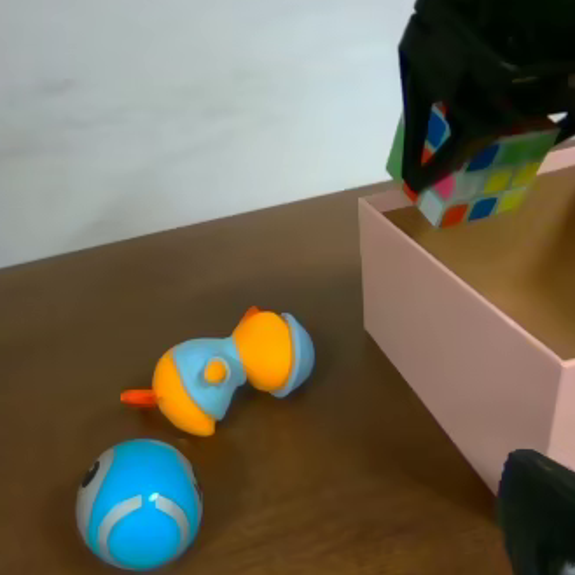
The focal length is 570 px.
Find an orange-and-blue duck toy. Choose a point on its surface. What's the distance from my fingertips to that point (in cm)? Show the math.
Where the fingertips would meet: pixel (227, 483), depth ≈ 9.5 cm
Orange-and-blue duck toy: pixel (264, 357), depth ≈ 34.6 cm
Ahead = object depth - fingertip depth = 34.6 - 9.5 = 25.1 cm
Right of the fingertips ≈ 2.0 cm
Down from the fingertips ≈ 1.2 cm
Straight-line distance = √(ahead² + right² + down²) = √(25.1² + 2.0² + 1.2²) = 25.2 cm
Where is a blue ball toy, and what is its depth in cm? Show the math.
Pixel: (137, 493)
Opposite edges: (77, 505), (200, 505)
Apparent span = 200 - 77 = 123 px
Real span ≈ 5.6 cm
Depth = focal length × real span / apparent span = 570 × 5.6 / 123 = 26.0 cm
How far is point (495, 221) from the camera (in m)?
0.39
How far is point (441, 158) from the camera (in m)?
0.28
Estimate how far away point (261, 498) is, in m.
0.30
